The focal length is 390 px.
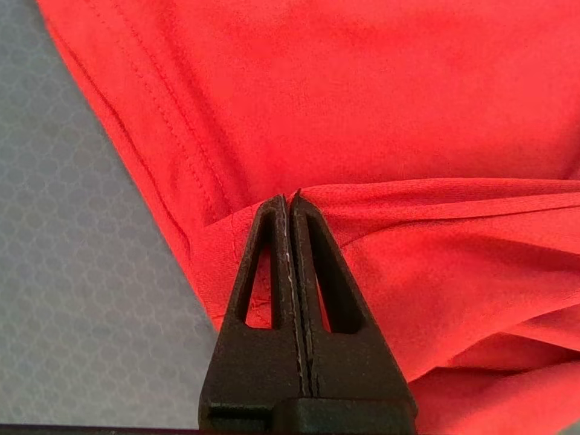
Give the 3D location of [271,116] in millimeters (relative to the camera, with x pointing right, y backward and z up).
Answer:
(-7, -138, 35)

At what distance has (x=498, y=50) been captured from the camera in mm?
140

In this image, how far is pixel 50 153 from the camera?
0.144m

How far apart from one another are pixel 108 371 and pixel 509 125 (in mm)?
177

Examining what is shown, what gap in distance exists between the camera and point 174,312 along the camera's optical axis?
0.492 feet

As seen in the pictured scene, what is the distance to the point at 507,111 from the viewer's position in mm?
144

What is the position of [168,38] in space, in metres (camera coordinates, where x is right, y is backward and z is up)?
(-0.042, -0.133, 0.062)

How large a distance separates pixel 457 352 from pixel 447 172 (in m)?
0.063

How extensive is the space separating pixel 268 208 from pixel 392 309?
5.8cm

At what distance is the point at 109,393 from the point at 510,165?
17.6cm

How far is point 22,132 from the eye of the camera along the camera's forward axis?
0.143 metres

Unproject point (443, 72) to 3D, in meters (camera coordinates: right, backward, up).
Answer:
(0.052, -0.140, 0.049)

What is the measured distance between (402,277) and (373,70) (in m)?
0.072

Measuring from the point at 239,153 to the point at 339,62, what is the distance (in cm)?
4.6

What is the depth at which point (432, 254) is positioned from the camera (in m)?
0.143

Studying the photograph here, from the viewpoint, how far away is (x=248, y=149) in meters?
0.139

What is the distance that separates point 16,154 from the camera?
0.471 feet

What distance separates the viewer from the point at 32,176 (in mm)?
145
